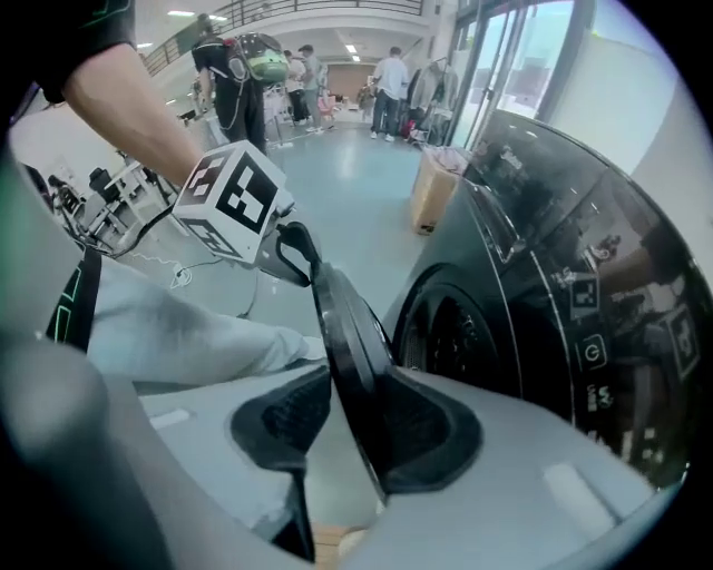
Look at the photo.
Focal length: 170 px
distance from camera to the spot at (248, 238)?
Answer:
In this image, the depth of the spot at (248, 238) is roughly 12.9 cm.
Q: distance between the spot at (389, 164) and the spot at (399, 284)?
Answer:
In the real scene, the spot at (389, 164) and the spot at (399, 284) are separated by 159.8 cm, point to point.
Distance, the spot at (315, 200) to the spot at (347, 198)?
Answer:
Going straight from the spot at (315, 200) to the spot at (347, 198) covers 25.5 cm.
Quick one: depth of the spot at (347, 198)?
Answer:
The camera depth at the spot at (347, 198) is 130.4 cm.
Need depth of the spot at (315, 200) from the camera.
Answer:
From the lens, the spot at (315, 200) is about 126.4 cm away.
Camera distance of the spot at (287, 272)?
Answer:
Along the camera's viewing axis, the spot at (287, 272) is 21.9 cm out.
What distance separates the spot at (248, 238) from the spot at (287, 272)?
Answer:
Measured point to point, the spot at (248, 238) and the spot at (287, 272) are 9.3 cm apart.
